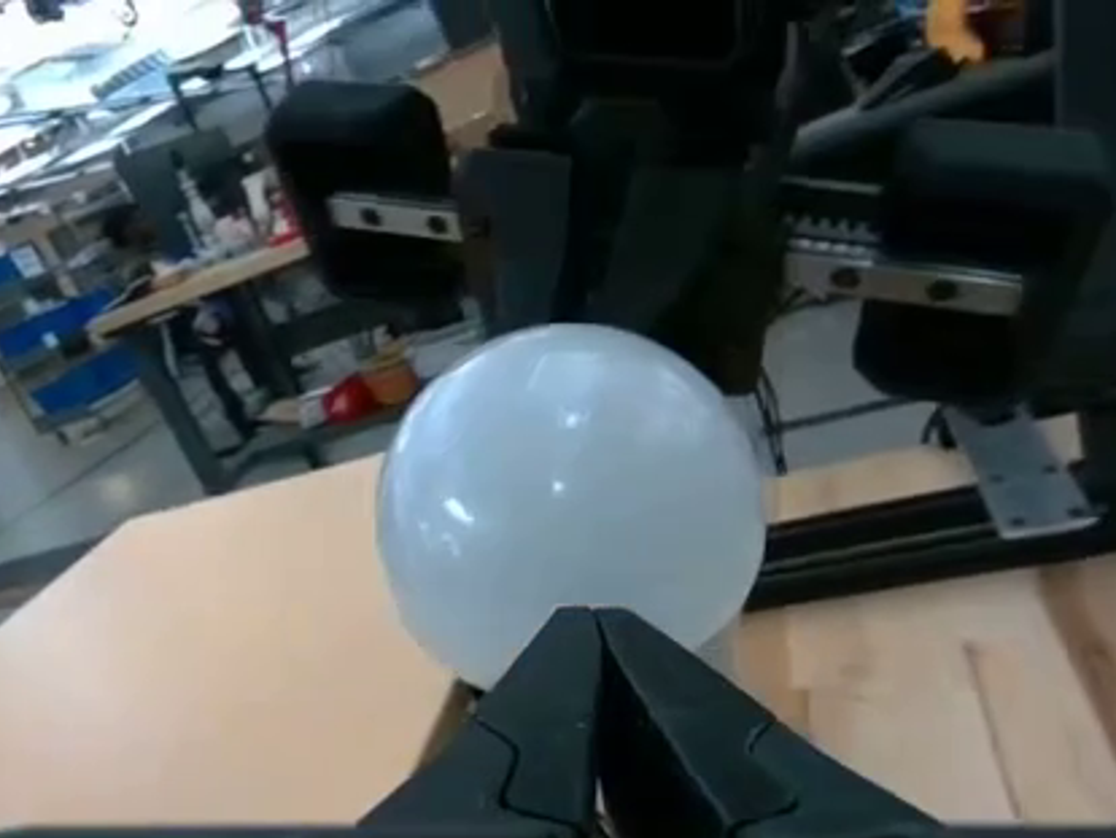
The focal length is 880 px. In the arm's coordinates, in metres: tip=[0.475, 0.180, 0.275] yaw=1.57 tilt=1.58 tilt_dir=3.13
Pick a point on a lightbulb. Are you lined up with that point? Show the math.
Lightbulb: pixel (570, 497)
Going straight down, the gripper lands: below the image
Error right in the image ≈ 0.002 m
Error up in the image ≈ 0.020 m
Image right, in the arm's axes = (cos(yaw), sin(yaw)) = (cos(1.57), sin(1.57)) = (0.001, 1.000)
Image up, in the arm's axes = (-sin(yaw), cos(yaw)) = (-1.000, 0.001)
Move = error right × image right + error up × image up = 0.002 × (0.001, 1.000) + 0.020 × (-1.000, 0.001) = (-0.020, 0.002) m
Goal = tip + move = (0.475, 0.180) + (-0.020, 0.002) = (0.455, 0.182) m
Distance to move = √((-0.020)² + 0.002²) = 0.02010 m
Lined up (within 0.02 m)? 0.02010 ≥ 0.02, so no
